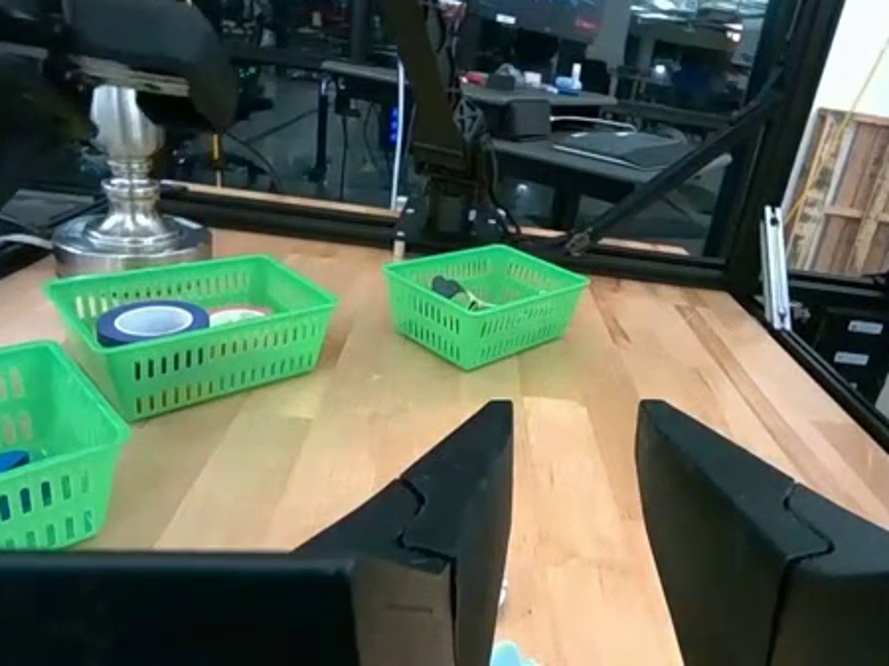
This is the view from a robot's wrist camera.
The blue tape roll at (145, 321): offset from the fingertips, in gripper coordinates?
Move the gripper 24.6 cm to the left, 8.6 cm down and 28.3 cm forward.
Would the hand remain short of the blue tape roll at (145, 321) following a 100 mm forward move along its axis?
Yes
